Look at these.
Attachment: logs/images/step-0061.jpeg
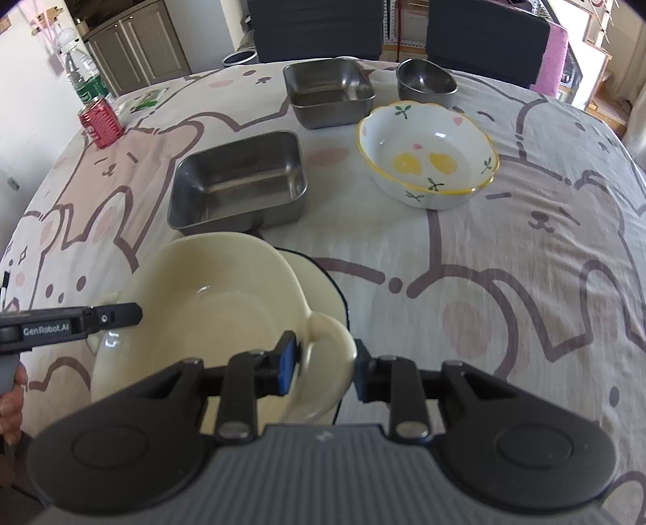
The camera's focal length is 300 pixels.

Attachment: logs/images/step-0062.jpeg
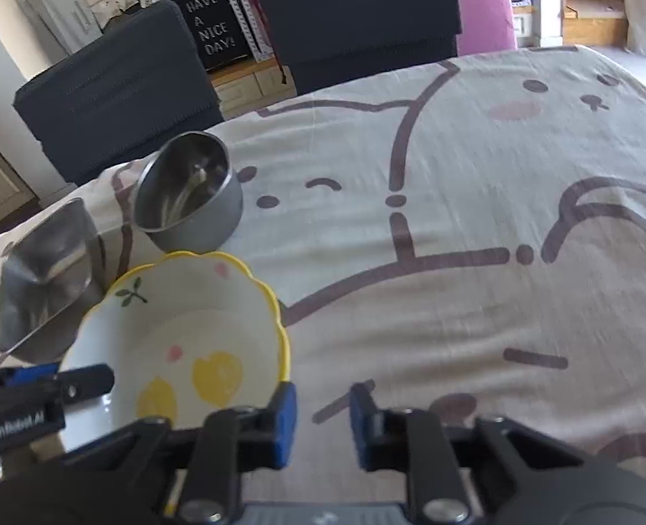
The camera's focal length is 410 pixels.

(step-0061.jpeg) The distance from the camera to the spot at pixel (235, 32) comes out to 61.6 inches.
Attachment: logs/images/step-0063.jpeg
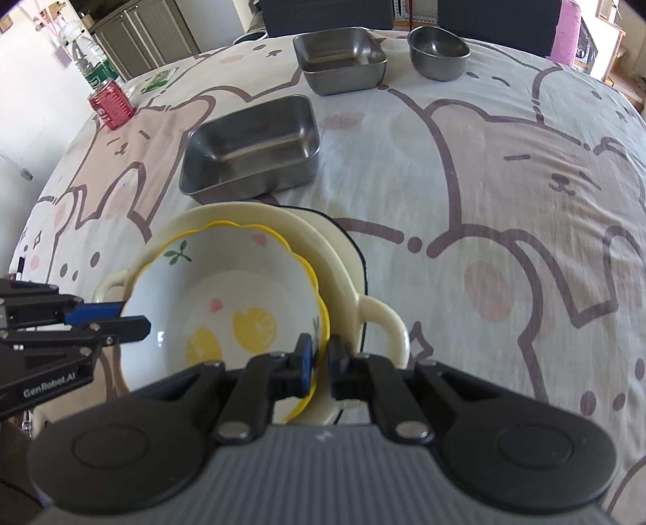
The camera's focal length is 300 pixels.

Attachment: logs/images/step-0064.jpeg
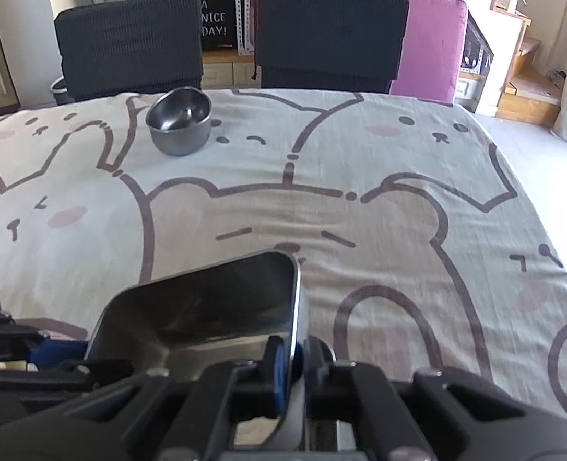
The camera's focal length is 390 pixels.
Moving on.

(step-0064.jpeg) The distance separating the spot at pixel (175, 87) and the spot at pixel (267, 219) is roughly 29.2 inches.
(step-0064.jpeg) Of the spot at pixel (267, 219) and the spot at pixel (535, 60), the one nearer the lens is the spot at pixel (267, 219).
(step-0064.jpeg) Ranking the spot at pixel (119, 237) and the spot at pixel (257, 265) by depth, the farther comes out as the spot at pixel (119, 237).
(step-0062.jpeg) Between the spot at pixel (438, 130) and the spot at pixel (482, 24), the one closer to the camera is the spot at pixel (438, 130).
